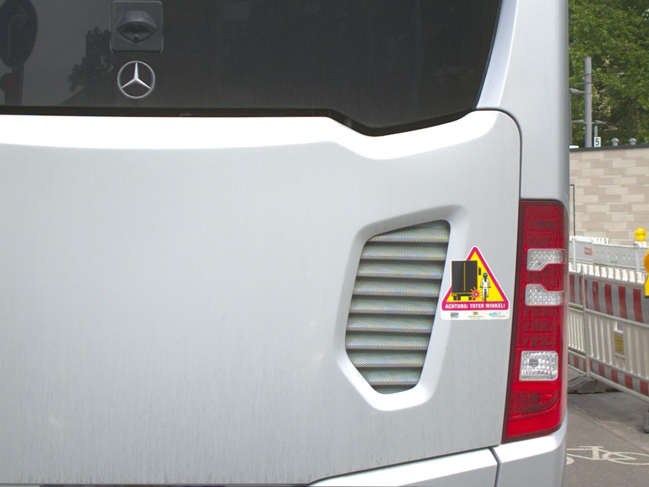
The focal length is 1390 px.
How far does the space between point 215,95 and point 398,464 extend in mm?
1130

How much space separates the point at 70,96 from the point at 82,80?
56 millimetres

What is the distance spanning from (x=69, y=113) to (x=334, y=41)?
755 millimetres

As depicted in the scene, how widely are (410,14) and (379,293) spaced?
2.53ft

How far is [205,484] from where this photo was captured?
386 centimetres

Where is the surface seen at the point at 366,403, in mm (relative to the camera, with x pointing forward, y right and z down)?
(3815, 114, 435)

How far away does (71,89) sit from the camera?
150 inches

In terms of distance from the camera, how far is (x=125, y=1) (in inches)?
149

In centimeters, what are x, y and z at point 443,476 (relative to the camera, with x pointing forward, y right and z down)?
(386, 33, 64)

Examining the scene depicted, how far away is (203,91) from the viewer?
380 cm

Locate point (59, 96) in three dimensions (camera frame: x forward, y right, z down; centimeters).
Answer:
(379, -73, -40)

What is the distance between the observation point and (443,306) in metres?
3.83

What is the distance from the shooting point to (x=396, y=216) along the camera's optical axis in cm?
410

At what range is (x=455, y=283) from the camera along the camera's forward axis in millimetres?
3845

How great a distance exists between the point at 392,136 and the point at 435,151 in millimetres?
129

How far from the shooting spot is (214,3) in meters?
3.83

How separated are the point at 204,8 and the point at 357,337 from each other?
3.27 ft

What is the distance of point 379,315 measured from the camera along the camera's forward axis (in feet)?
12.7
